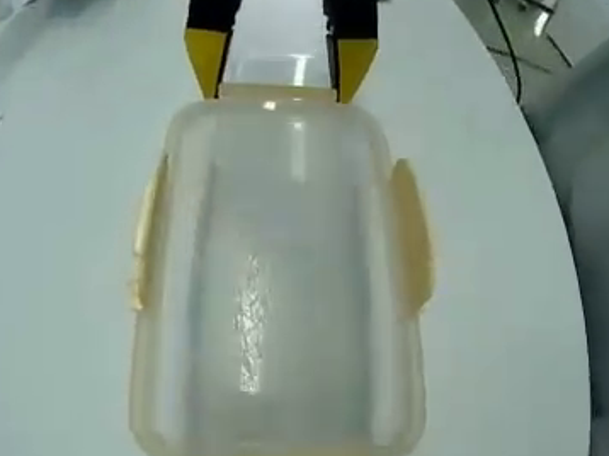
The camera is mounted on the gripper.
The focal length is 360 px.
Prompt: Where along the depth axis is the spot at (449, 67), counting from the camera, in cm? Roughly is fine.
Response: 36 centimetres

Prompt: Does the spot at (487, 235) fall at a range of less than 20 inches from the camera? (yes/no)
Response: yes

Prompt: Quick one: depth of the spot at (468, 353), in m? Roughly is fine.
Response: 0.21 metres

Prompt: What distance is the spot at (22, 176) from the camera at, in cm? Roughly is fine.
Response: 27 centimetres

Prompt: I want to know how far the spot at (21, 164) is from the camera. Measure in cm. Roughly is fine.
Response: 28 centimetres

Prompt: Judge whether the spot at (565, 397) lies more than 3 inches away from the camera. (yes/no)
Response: yes

